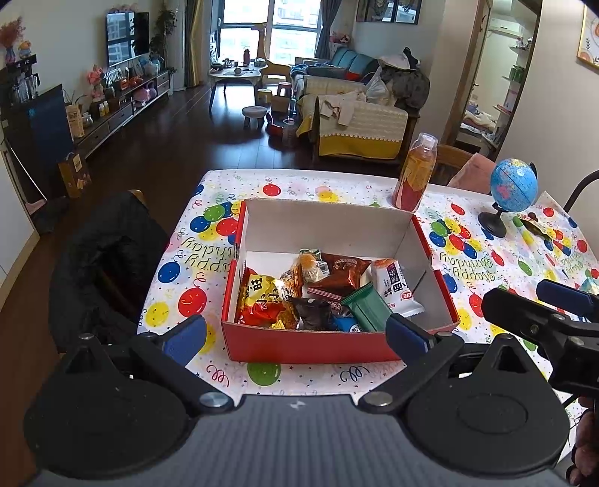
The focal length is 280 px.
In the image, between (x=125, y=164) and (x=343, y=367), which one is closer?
(x=343, y=367)

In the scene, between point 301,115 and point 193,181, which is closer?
point 193,181

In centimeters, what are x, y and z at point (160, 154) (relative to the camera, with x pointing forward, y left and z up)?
(219.1, 121.3, 85.1)

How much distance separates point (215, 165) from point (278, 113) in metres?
1.170

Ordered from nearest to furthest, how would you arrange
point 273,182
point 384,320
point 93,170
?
point 384,320
point 273,182
point 93,170

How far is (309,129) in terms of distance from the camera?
2.042 meters

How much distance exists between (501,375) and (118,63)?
387.0cm

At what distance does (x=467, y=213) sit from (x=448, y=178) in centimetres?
46.9

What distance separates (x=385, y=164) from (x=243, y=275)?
213.9 cm

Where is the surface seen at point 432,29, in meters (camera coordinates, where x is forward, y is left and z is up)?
(1.512, -1.087, 1.762)

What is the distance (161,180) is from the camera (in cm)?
189.9

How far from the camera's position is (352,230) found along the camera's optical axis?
46.1 cm

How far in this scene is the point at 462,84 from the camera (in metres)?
1.732

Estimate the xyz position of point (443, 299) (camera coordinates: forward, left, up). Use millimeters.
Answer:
(331, -193, -65)

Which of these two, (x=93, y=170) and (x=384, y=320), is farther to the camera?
(x=93, y=170)

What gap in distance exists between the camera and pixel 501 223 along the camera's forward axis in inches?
24.88

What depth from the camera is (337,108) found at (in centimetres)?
180.5

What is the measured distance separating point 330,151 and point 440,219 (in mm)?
1607

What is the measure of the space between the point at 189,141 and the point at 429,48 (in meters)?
2.297

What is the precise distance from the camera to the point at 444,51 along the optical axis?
1549mm

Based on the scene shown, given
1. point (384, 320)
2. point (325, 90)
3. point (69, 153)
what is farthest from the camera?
point (325, 90)

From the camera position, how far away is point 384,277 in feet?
1.362

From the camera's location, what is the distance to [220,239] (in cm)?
50.0
